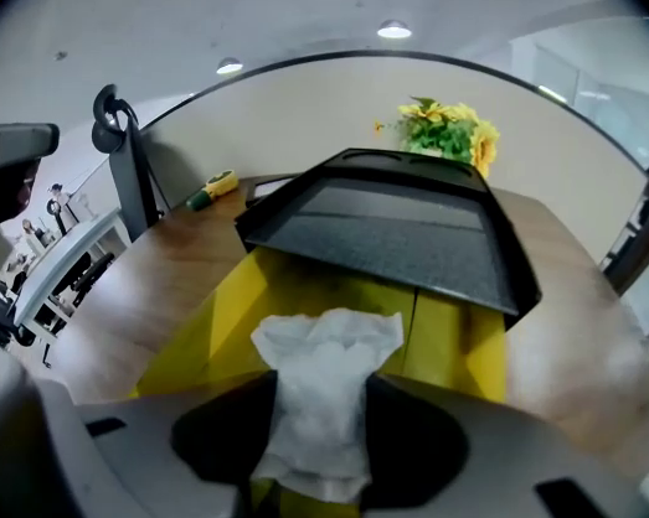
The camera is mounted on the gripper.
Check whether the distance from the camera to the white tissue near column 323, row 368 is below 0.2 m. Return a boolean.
True
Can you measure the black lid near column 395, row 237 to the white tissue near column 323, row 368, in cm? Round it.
About 10 cm.
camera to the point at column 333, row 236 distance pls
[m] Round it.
About 0.14 m.
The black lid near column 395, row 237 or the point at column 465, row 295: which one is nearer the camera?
The point at column 465, row 295.
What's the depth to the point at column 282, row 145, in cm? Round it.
About 44 cm.
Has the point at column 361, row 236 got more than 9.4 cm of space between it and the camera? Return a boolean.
True
